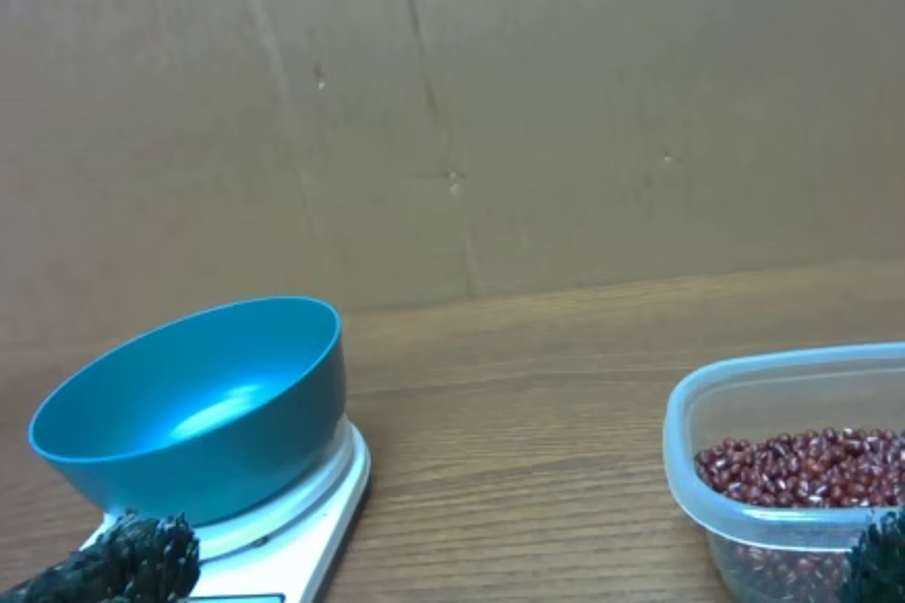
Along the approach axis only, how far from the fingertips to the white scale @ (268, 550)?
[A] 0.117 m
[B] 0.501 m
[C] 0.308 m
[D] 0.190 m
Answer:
[D]
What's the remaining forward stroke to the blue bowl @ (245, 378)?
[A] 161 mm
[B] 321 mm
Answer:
[B]
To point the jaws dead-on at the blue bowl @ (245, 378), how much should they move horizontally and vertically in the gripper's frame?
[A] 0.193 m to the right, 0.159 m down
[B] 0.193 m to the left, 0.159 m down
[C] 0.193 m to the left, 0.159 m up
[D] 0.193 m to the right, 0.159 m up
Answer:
[B]
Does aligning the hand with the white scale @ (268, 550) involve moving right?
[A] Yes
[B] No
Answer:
[B]
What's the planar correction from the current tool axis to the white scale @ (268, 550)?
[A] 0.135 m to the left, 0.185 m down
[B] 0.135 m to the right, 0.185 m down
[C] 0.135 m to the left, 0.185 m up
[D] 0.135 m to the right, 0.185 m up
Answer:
[A]
